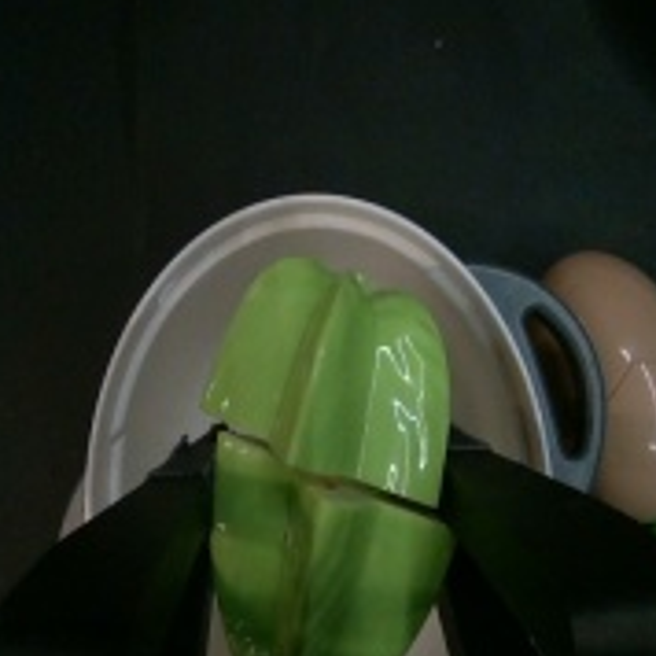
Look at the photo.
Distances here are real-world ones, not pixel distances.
[request] How far apart, point to point, are the spot at pixel 536,5 and the spot at pixel 292,42?
[reply] 9.6 cm
[request] Taking depth into account, what's the distance between the spot at pixel 16,38 and the spot at pixel 86,226?
[reply] 7.5 cm
[request] What's the depth of the spot at pixel 292,42 in this frame?
[reply] 24.0 cm
[request] Determine the distance from the spot at pixel 116,71 to the spot at pixel 149,171.
[reply] 3.7 cm
